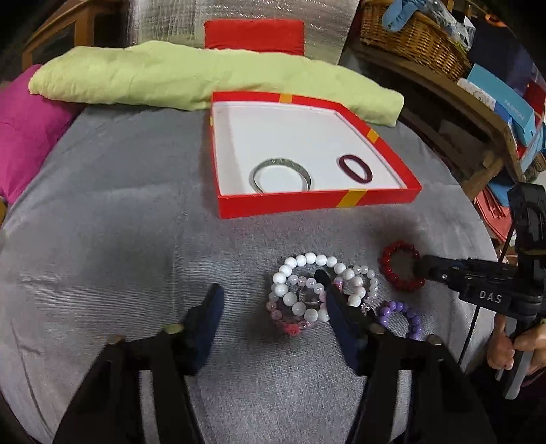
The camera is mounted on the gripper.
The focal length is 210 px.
From the camera, how far is point 269,347? Measure in centimetres. Digits only. 13
What's the camera depth reading for point 125,132? Measure in centimetres. Digits only. 25
does the camera sit more than 9 cm from point 280,208
Answer yes or no. yes
What's the depth of point 183,172 in this frame? Measure in centimetres. Digits only. 22
How far are point 351,67 and point 125,132 from each other? Measure in centimetres. Digits only. 109
I'd like to know which is nearer the camera: point 351,67 or point 333,252. point 333,252
Work out how far point 169,383 is from the camera's viewpoint. Measure in centimetres. Digits only. 5
I want to know how far point 183,172 is from point 333,252. Measure in centimetres. Digits only. 18
